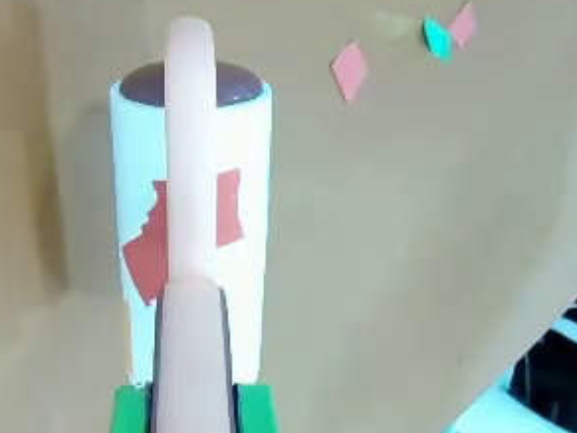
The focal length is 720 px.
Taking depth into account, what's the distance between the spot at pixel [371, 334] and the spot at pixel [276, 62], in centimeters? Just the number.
20.7
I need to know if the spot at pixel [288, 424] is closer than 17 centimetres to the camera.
No
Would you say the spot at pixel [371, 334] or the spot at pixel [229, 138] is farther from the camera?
spot at pixel [371, 334]
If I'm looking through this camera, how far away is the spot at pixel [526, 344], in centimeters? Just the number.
72.6
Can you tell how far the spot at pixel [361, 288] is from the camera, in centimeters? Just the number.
41.3
